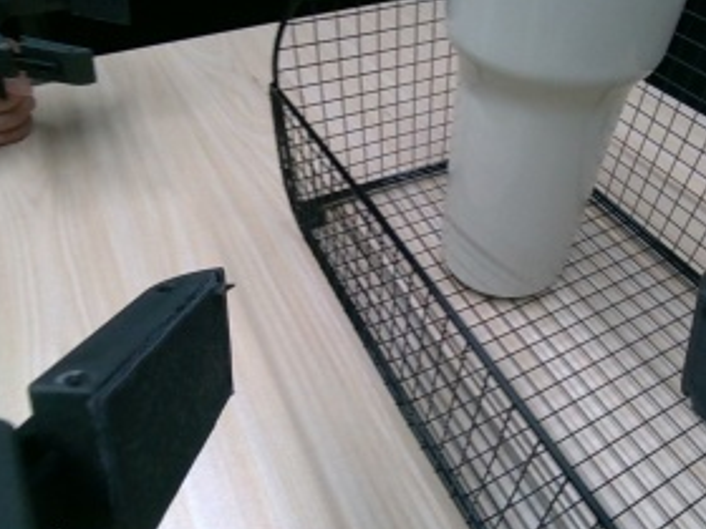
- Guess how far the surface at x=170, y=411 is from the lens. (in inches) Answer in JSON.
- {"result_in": 3.1}
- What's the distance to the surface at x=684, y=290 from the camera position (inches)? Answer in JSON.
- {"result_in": 12.7}
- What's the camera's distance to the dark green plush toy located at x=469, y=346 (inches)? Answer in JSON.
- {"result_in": null}
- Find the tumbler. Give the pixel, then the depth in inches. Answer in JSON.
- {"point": [545, 104], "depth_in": 8.7}
